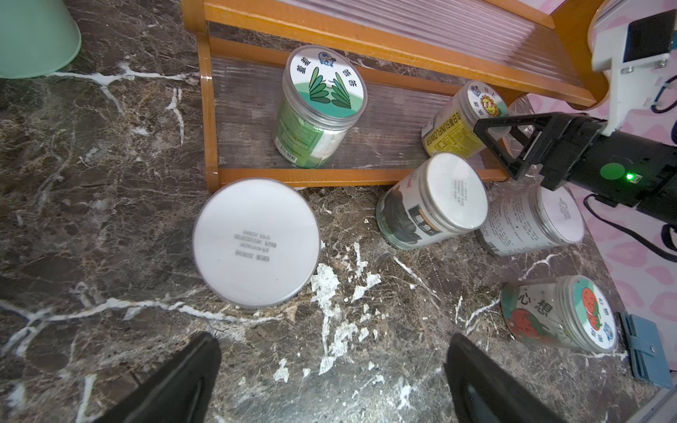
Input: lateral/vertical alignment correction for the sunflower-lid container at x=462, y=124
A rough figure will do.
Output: Right by 175 mm; up by 42 mm.
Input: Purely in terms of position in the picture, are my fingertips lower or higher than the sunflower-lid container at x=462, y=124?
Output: Lower.
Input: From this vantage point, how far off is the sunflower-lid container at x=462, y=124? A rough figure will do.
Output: 316 mm.
